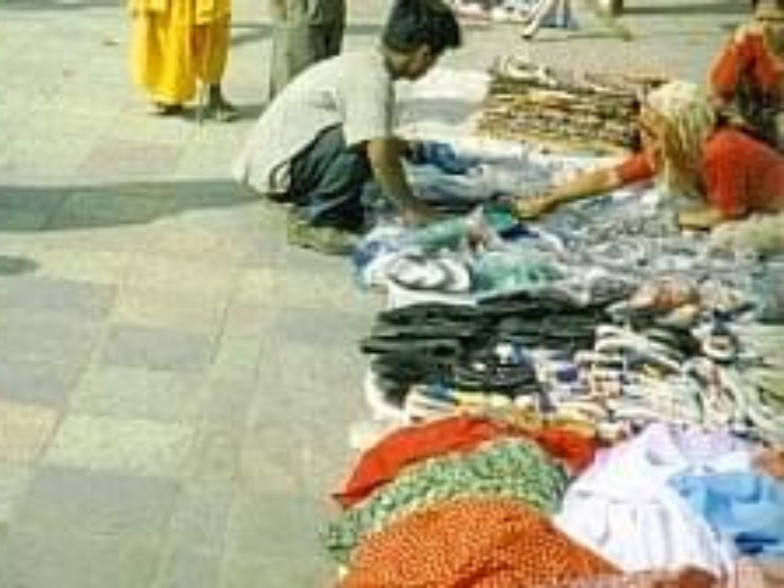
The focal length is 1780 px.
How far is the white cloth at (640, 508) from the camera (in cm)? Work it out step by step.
Edges: (557, 524), (749, 456)
Physical size ≈ 34.0 cm
Size in the image = sqrt((749 - 557)^2 + (524 - 456)^2) = 204 px
Distance = focal length * physical size / size in the image = 1780 * 34.0 / 204 = 296.7 cm
